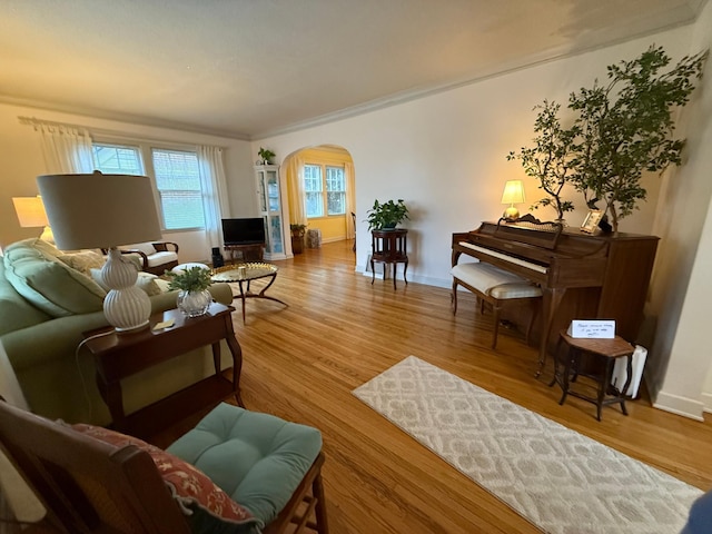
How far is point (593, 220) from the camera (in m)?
2.137
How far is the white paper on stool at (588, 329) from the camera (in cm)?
177.8
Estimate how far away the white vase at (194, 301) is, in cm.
162.5
